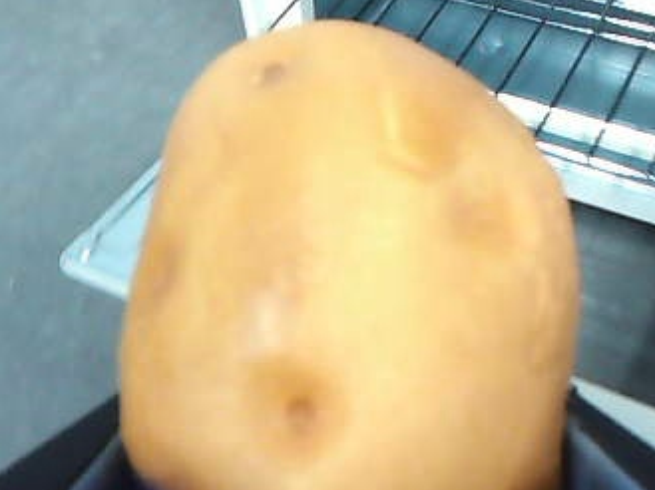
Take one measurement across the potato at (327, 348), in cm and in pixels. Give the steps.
True span ≈ 5.2 cm
Opposite edges: (123, 330), (569, 370)
Span in the image = √((569 - 123)² + (370 - 330)²) = 448 px
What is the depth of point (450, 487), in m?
0.09
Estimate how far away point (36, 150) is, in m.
0.48
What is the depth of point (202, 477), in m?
0.09
